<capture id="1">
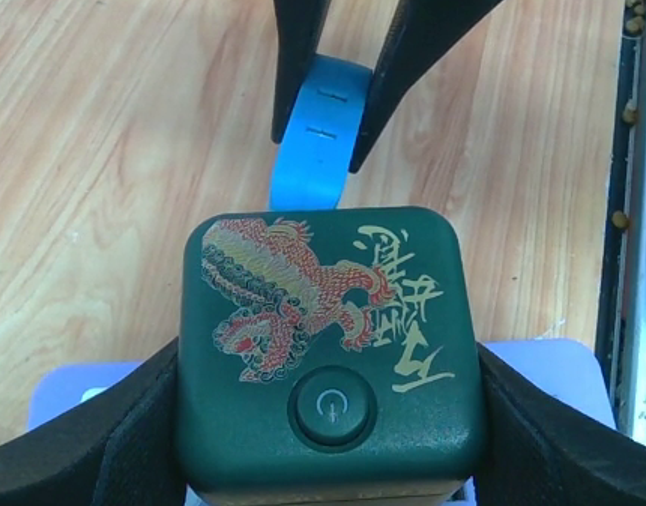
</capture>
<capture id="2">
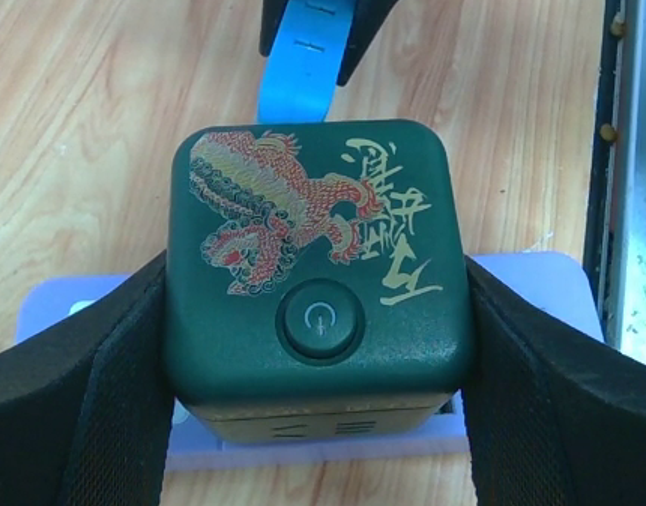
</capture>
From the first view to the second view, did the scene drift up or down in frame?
Up
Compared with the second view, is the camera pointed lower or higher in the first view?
Higher
